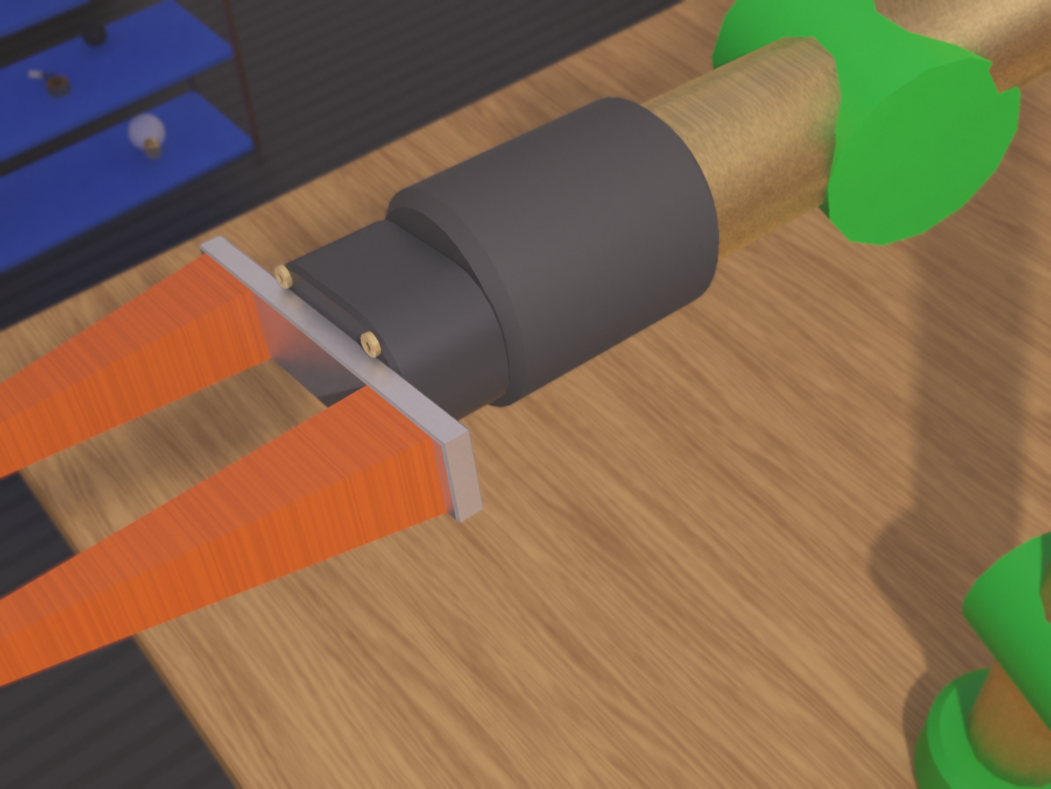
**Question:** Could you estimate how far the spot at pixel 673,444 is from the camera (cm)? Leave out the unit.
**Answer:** 67.1

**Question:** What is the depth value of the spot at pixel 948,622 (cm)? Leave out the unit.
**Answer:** 59.7

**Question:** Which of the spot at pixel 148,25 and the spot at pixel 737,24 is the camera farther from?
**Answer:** spot at pixel 148,25

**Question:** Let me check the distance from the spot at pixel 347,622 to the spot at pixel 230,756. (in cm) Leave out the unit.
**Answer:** 7.9

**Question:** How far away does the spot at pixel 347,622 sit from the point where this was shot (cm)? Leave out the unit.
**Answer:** 60.4

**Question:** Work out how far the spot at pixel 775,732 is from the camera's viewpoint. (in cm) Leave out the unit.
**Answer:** 56.3

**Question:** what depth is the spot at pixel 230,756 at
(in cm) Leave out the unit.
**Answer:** 56.1

